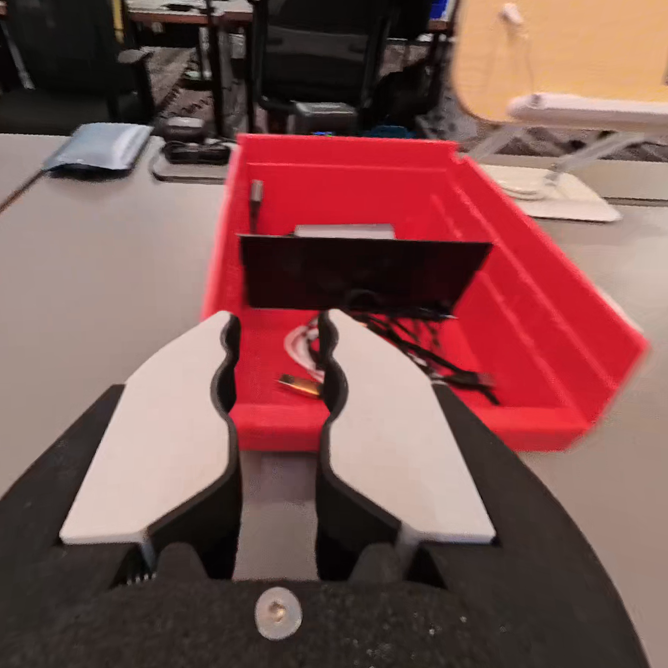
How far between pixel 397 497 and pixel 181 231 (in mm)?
426

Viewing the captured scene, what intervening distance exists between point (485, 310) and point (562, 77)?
0.963 ft

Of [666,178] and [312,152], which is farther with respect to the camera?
[666,178]

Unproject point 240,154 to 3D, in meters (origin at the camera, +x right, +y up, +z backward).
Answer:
(-0.086, 0.159, -0.339)

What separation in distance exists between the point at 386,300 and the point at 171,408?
280 millimetres

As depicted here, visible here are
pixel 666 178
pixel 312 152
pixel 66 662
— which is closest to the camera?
pixel 66 662

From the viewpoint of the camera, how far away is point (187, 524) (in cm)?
6.2

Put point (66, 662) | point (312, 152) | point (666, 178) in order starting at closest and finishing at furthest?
1. point (66, 662)
2. point (312, 152)
3. point (666, 178)

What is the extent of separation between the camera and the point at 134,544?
0.056 m

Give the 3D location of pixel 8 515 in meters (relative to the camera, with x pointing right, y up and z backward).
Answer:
(-0.054, -0.030, -0.057)

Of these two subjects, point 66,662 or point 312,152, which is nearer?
point 66,662

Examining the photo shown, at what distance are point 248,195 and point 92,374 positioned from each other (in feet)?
0.733

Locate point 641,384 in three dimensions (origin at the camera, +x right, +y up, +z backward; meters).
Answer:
(0.236, -0.041, -0.336)

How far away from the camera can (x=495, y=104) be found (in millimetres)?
432

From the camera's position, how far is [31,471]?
64 millimetres

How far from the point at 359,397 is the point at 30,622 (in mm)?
68

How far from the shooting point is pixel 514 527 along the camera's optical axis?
6.6cm

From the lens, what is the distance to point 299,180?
15.59 inches

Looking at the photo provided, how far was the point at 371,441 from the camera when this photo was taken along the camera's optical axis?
0.260 feet

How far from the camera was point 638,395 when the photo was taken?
0.327 m

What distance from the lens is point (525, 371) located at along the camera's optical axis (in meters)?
0.272

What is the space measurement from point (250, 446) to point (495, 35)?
459 mm
